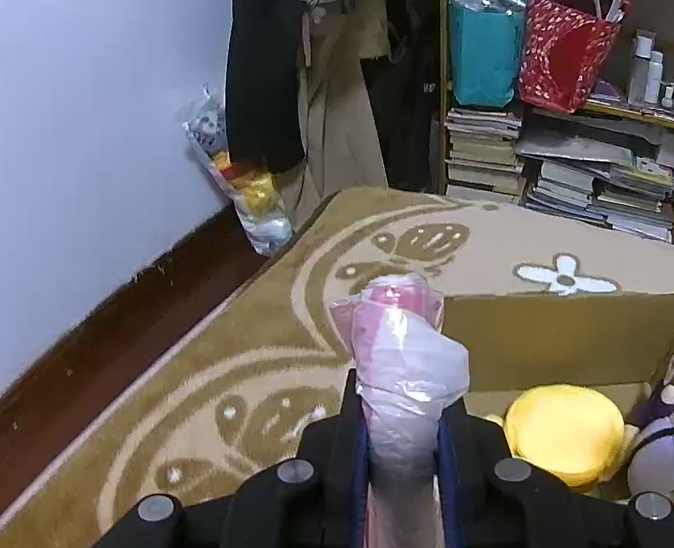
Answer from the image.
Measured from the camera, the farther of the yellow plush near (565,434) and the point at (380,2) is the point at (380,2).
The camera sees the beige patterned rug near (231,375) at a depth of 42.5 centimeters.
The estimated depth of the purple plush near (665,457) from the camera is 21.2 centimeters.
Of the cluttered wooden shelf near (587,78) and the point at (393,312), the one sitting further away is the cluttered wooden shelf near (587,78).
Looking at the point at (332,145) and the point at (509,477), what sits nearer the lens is the point at (509,477).
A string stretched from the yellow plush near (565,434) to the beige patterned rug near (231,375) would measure 29.8 centimeters.
